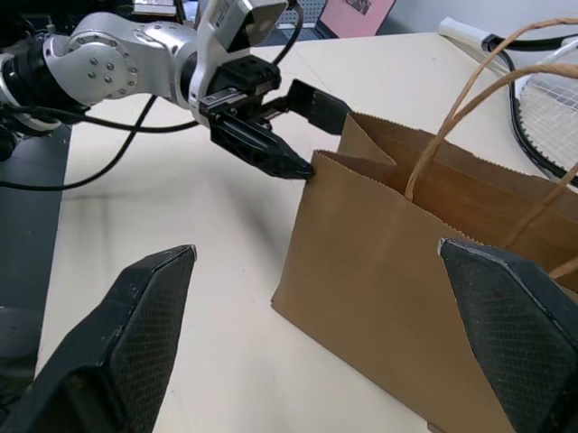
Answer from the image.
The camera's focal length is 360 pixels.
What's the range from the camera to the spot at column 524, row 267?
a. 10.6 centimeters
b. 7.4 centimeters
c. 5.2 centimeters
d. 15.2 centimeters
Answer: b.
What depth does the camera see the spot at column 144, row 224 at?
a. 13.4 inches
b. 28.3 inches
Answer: a.
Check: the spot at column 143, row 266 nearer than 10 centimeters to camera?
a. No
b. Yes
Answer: b.
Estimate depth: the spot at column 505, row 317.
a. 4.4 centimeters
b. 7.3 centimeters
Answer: b.
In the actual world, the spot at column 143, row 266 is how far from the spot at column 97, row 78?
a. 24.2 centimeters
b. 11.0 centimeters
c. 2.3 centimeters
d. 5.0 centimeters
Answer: a.
